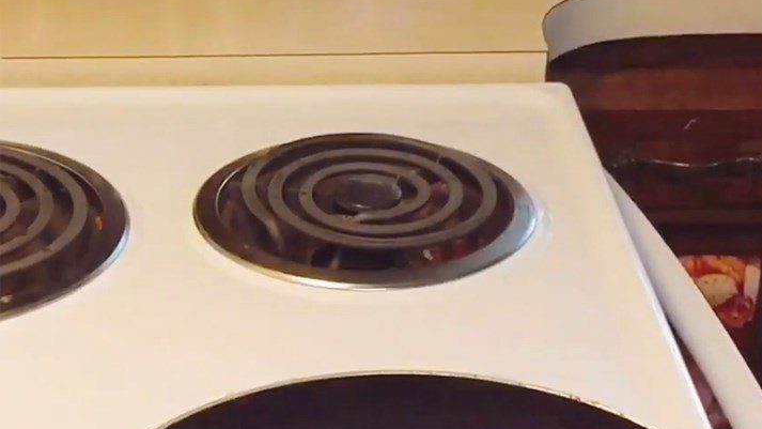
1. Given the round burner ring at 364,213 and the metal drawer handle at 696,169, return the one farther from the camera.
metal drawer handle
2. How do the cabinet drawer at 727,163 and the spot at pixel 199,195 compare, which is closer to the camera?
spot at pixel 199,195
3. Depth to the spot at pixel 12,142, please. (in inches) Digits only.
41.9
